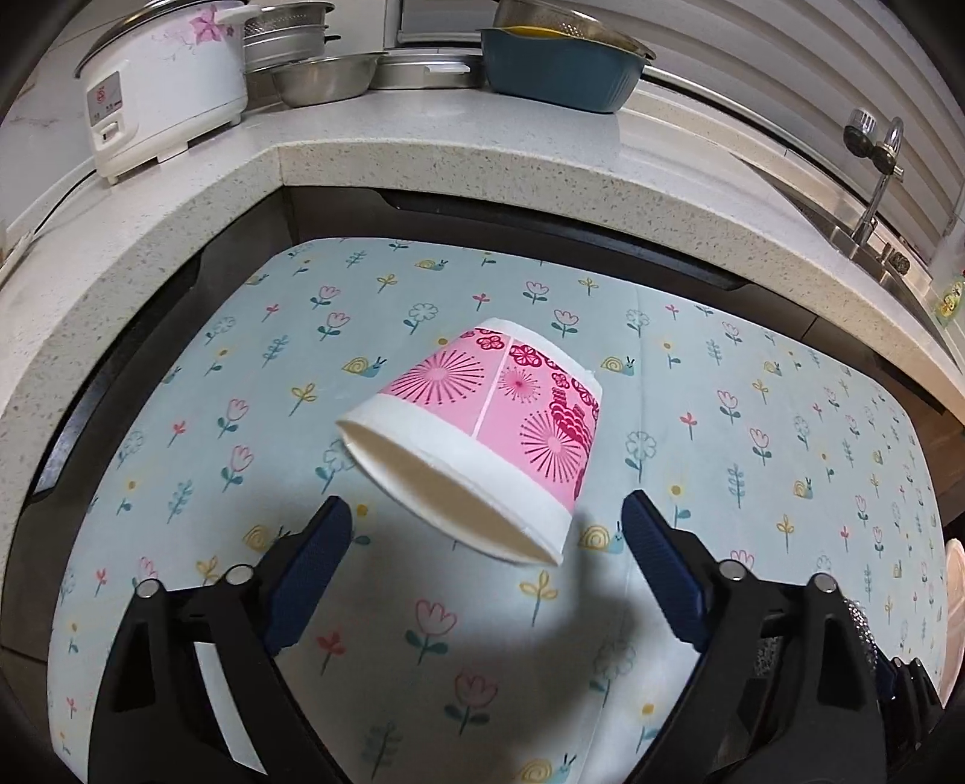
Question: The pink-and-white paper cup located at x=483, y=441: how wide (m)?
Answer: 0.078 m

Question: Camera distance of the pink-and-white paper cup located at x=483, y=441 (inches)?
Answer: 4.4 in

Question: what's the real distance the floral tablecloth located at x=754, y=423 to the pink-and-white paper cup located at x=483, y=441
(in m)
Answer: 0.171 m

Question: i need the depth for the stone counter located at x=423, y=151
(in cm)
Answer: 21.7 cm

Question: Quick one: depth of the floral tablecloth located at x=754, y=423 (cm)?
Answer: 17.5 cm

